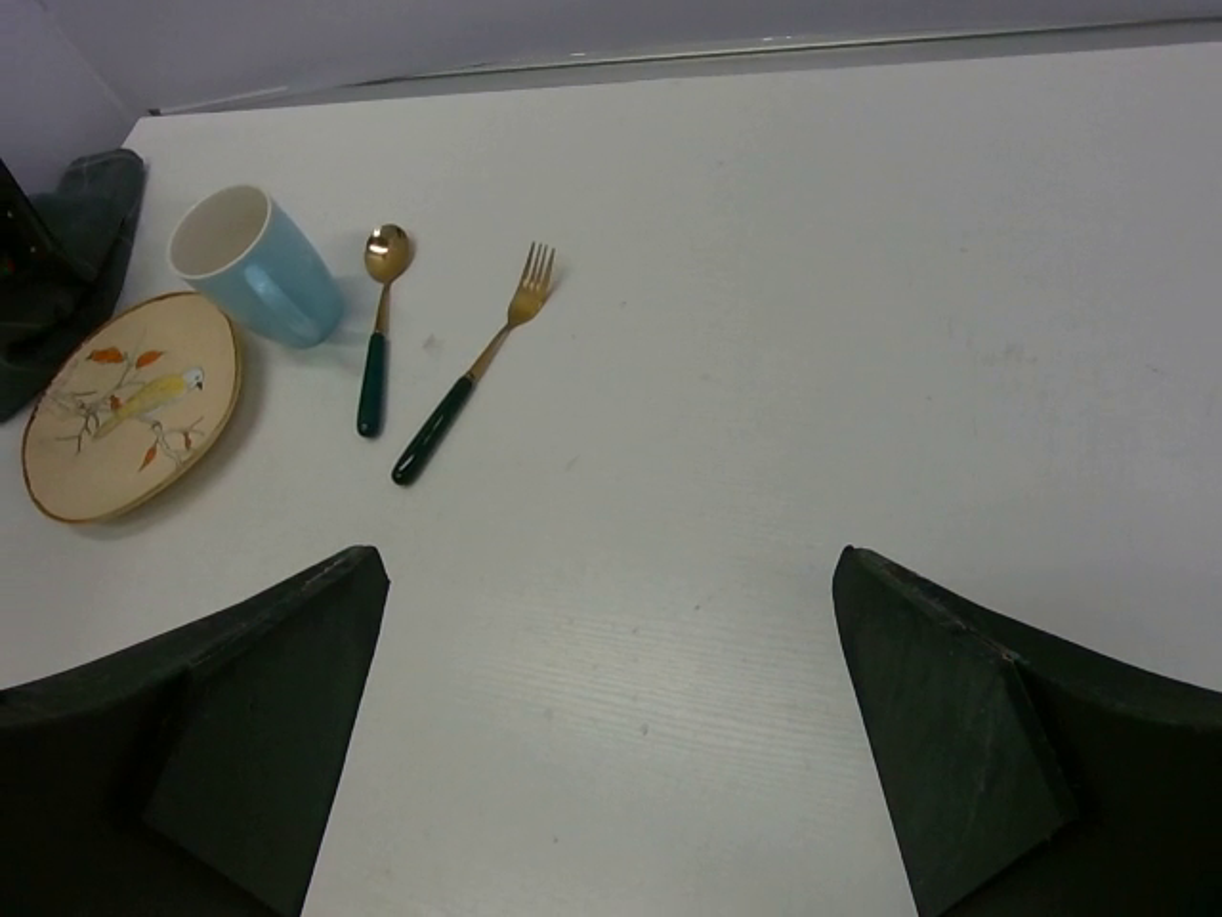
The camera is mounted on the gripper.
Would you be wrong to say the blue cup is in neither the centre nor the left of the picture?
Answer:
yes
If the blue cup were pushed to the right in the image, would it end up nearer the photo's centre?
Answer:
yes
